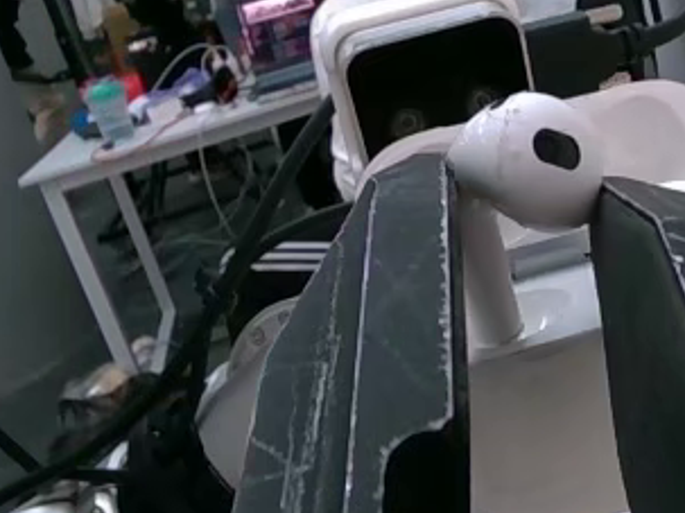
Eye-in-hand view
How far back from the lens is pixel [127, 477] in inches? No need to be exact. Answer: 12 inches
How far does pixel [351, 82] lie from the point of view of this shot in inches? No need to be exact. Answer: 7 inches
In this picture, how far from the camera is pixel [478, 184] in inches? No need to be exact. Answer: 4 inches
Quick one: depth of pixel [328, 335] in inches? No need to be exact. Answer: 3 inches
